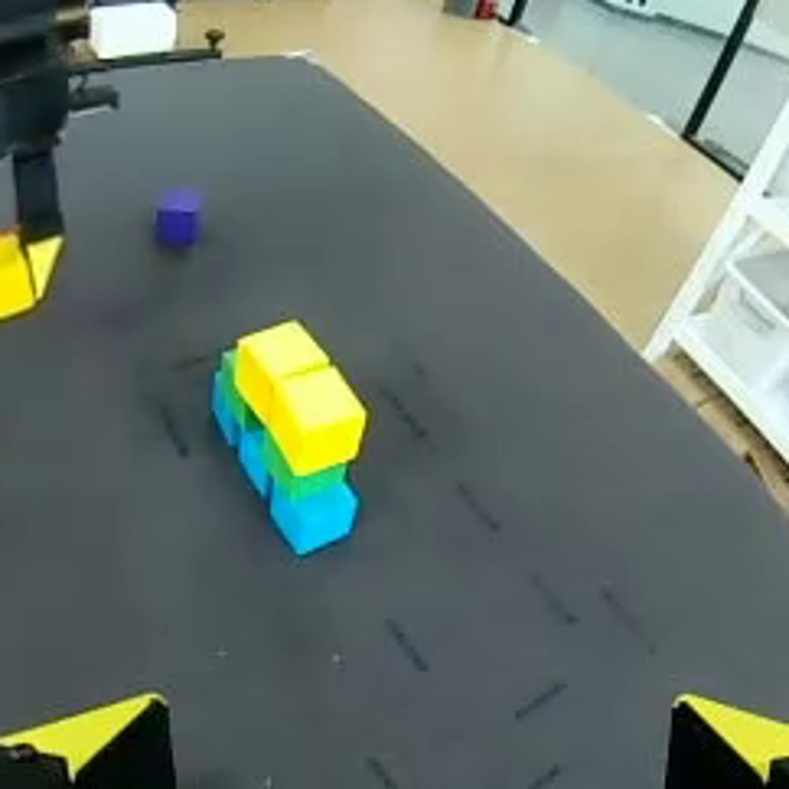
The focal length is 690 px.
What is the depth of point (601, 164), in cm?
261.7
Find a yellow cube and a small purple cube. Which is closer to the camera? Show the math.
Yellow cube: pixel (317, 425), depth ~ 27.5 cm
Small purple cube: pixel (180, 203), depth ~ 44.2 cm
Compare the depths: 27.5 < 44.2
Closer: yellow cube
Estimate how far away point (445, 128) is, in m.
2.443
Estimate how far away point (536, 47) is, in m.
3.594
